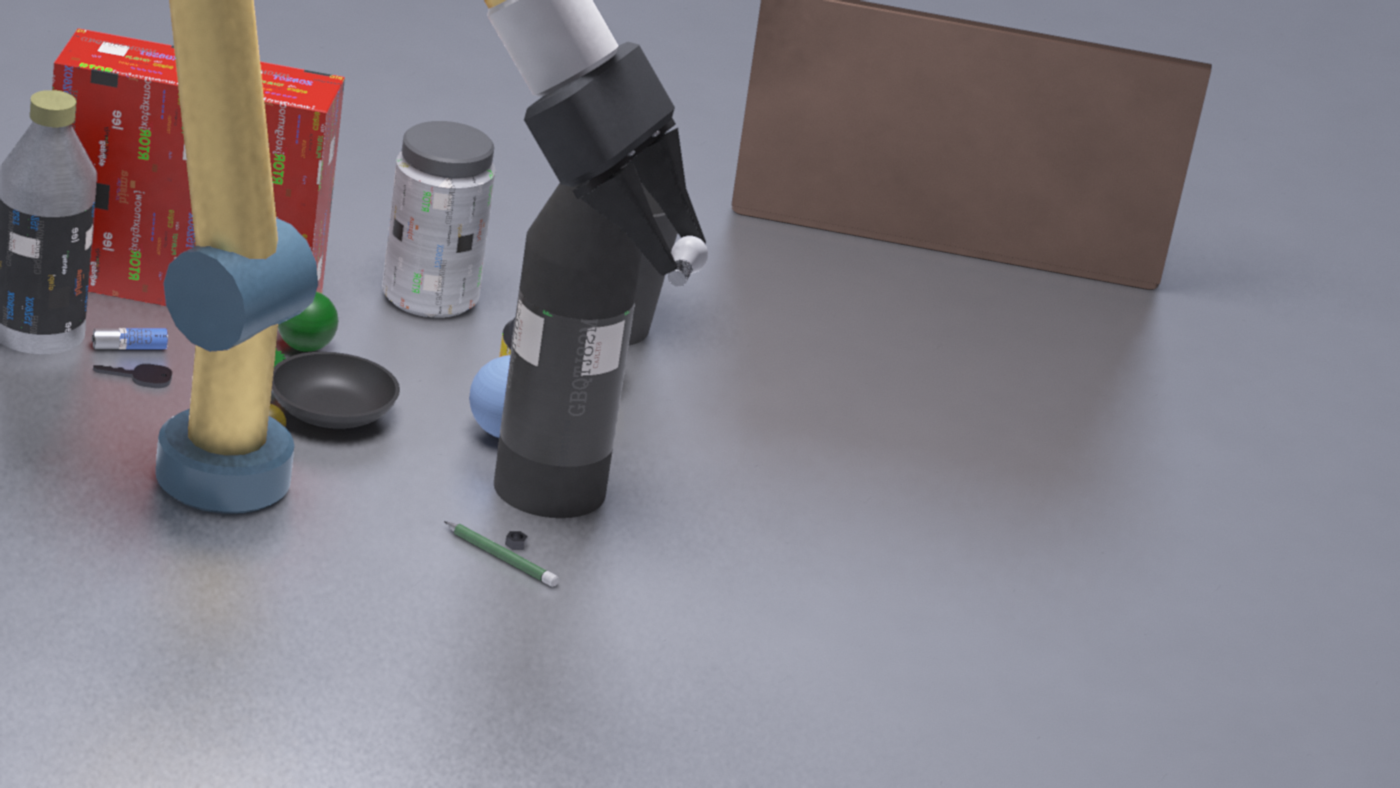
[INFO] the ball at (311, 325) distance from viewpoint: 2.75 m
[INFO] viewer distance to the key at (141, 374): 2.71 m
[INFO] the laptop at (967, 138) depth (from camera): 2.98 m
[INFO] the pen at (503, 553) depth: 2.57 m
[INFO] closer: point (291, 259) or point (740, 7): point (291, 259)
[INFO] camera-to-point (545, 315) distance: 2.56 m
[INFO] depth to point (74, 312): 2.72 m
